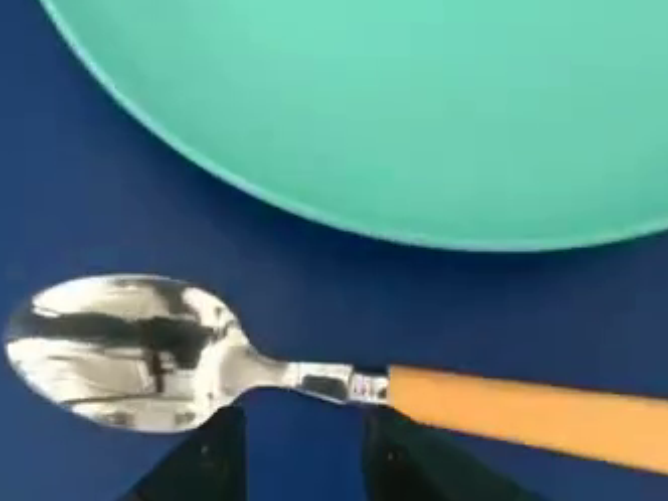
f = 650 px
- my fingertips and the spoon near (371, 385): how far apart?
(A) 14.5 cm
(B) 1.8 cm
(C) 7.3 cm
(D) 3.6 cm
- (C) 7.3 cm
